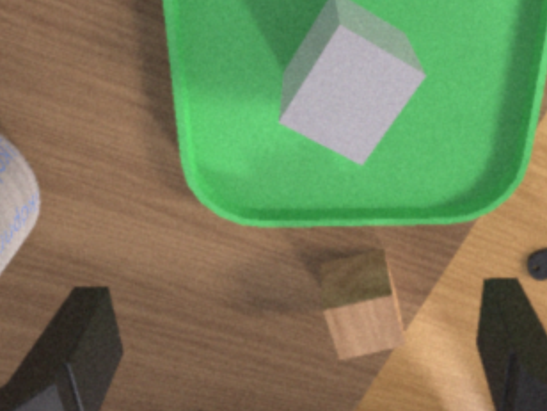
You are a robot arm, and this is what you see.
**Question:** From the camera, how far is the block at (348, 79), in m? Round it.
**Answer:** 0.18m.

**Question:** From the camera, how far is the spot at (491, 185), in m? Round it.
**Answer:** 0.25m.

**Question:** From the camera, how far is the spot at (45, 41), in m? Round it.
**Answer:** 0.23m.

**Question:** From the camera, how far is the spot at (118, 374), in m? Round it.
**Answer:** 0.33m.

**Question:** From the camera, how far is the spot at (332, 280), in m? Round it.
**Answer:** 0.27m.

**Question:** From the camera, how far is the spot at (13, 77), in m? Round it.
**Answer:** 0.24m.

